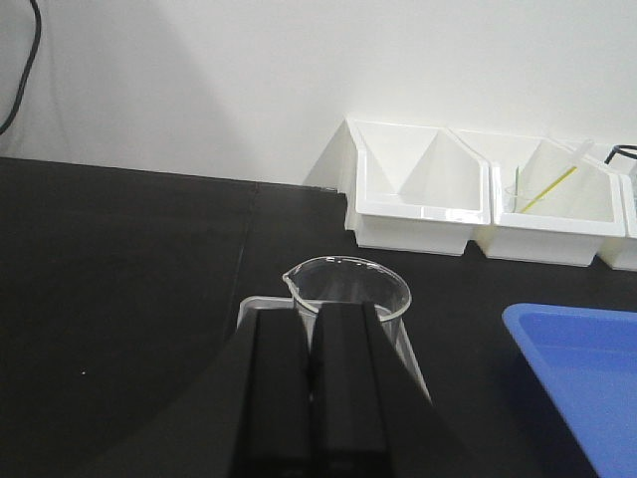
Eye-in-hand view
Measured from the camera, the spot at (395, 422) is 7.5 cm away.
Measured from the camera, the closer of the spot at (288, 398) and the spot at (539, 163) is the spot at (288, 398).
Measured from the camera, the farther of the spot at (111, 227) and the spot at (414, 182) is the spot at (414, 182).
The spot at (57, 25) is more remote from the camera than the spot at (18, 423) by 37.4 cm.
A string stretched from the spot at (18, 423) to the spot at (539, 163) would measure 71.3 cm.
